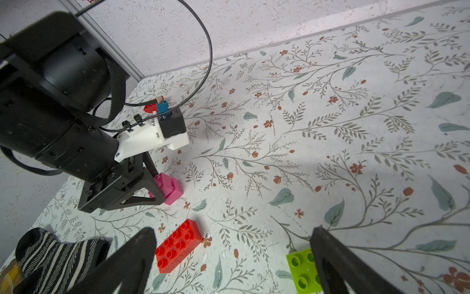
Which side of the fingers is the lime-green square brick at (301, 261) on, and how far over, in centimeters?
right: 6.8 centimeters
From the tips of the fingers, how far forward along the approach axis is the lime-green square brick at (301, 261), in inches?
1.4 inches
